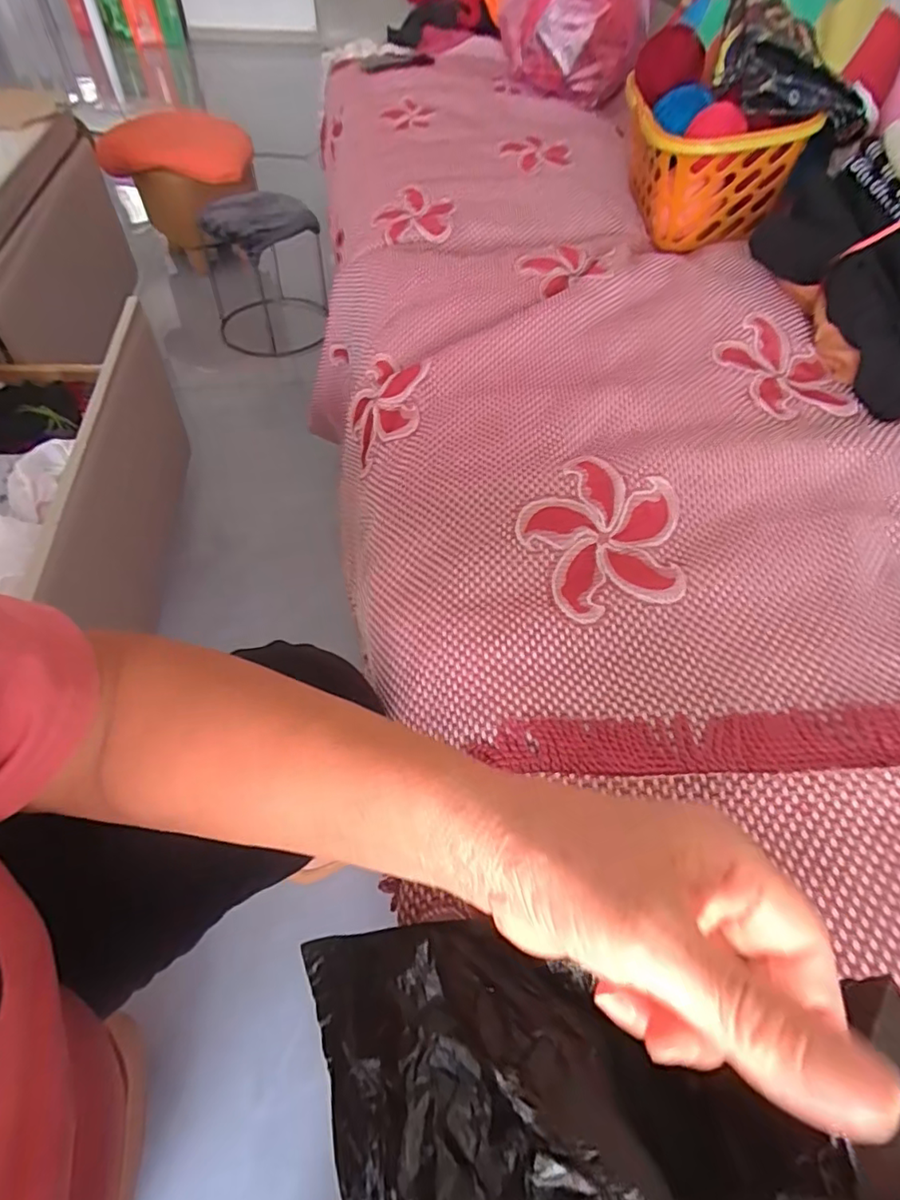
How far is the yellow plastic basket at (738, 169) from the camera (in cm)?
78.4
